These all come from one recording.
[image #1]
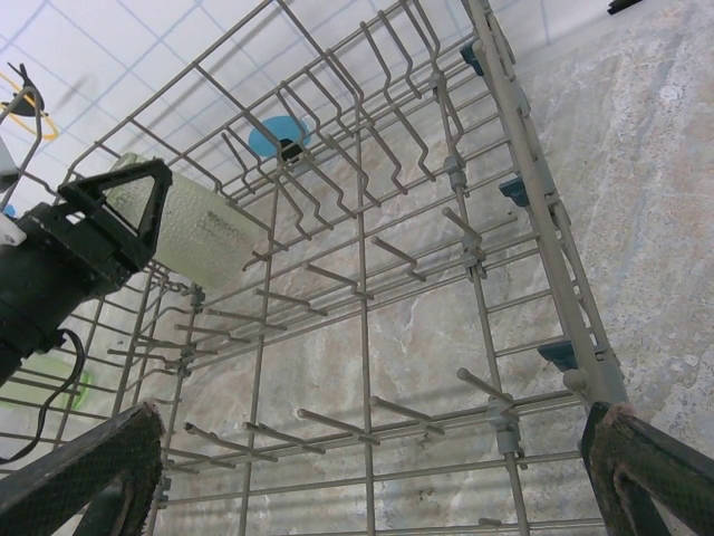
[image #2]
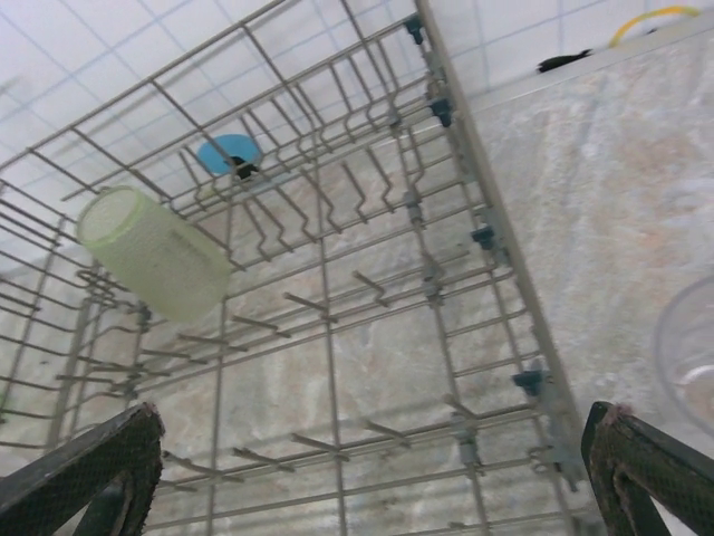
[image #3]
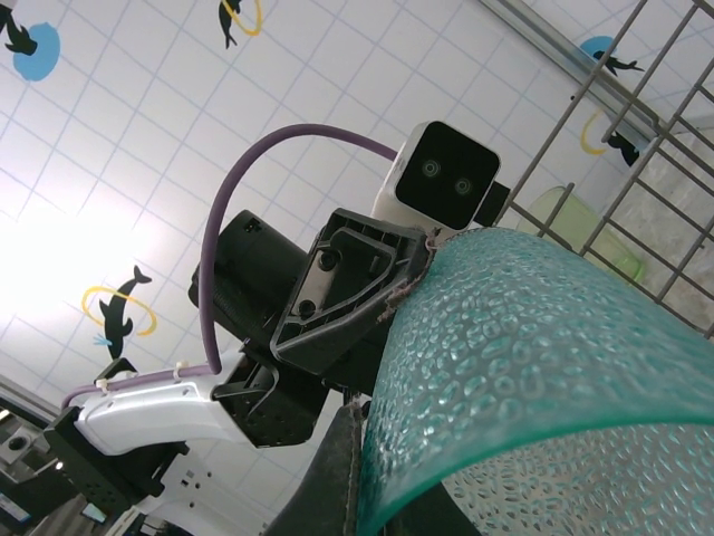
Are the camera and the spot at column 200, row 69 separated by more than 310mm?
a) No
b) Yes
b)
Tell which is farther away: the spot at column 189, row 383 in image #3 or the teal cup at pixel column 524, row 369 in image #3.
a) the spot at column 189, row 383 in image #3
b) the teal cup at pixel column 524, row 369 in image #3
a)
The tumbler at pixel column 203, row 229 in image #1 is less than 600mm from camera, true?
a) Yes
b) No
a)
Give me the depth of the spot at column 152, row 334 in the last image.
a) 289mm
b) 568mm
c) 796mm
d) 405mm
c)
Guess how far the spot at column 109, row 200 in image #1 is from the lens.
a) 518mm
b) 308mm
b)
